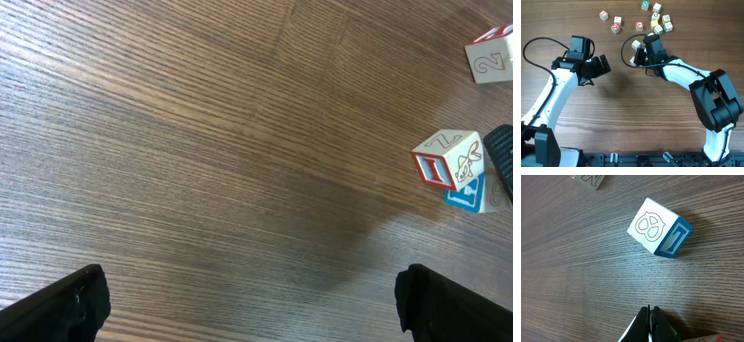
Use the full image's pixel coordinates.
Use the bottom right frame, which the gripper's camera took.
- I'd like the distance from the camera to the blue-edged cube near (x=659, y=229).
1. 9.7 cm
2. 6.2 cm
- 1
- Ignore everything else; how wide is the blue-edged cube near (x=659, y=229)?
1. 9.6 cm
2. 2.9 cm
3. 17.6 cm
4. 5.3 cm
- 2
